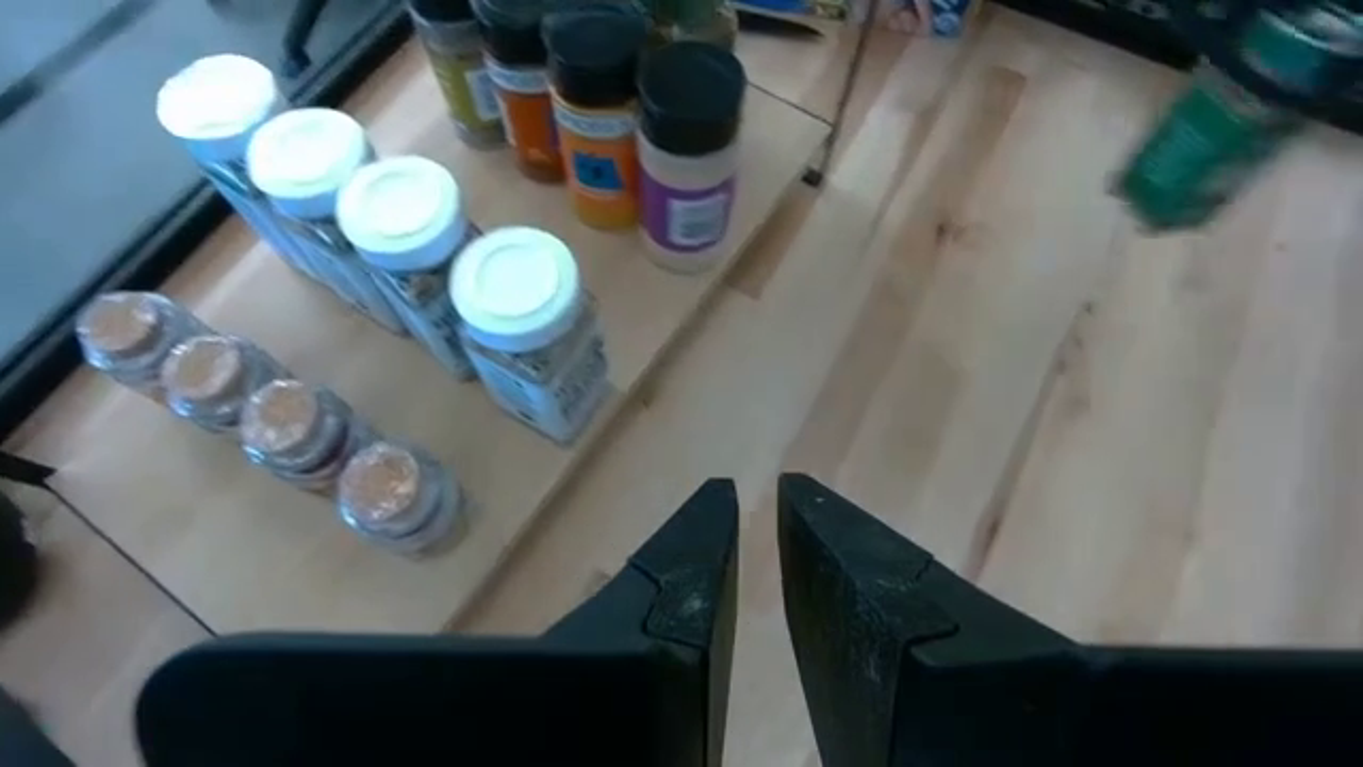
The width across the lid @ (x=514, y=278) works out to two inches.
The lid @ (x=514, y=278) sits ten inches from the camera.
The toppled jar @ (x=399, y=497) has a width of two inches.
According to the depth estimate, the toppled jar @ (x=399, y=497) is ten inches from the camera.
